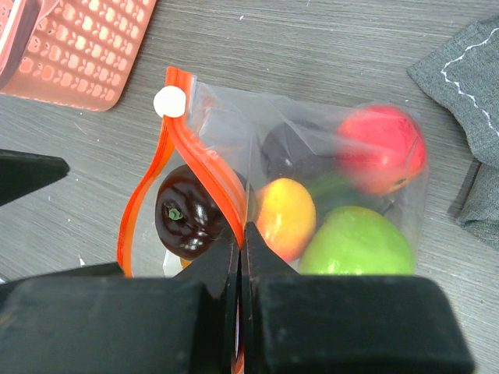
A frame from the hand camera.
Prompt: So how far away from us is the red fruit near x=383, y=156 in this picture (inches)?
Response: ~12.1 in

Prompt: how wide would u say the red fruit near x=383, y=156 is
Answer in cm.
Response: ~8.1 cm

